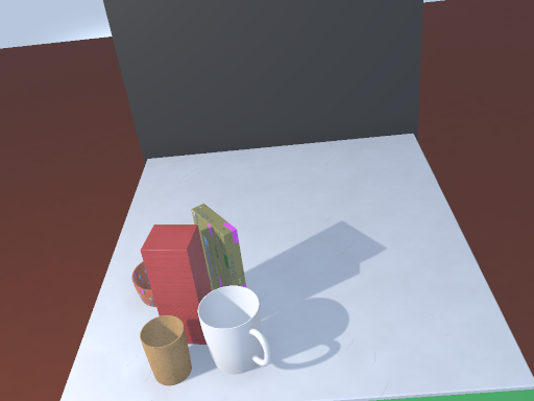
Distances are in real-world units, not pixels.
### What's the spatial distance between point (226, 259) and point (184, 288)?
8 centimetres.

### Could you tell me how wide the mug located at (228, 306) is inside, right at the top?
9 centimetres.

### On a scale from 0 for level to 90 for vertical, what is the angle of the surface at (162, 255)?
88°.

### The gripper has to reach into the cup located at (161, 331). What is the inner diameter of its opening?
6 centimetres.

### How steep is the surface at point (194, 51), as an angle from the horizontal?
90°.

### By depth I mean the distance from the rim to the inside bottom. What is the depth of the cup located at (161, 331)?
8 centimetres.

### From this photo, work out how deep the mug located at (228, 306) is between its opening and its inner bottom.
10 centimetres.

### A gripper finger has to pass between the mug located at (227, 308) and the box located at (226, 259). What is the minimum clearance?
3 centimetres.

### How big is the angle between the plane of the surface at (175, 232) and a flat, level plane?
0°.

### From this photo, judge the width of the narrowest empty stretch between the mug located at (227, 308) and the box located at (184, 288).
1 centimetre.

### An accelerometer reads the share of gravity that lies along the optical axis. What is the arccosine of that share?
57°.

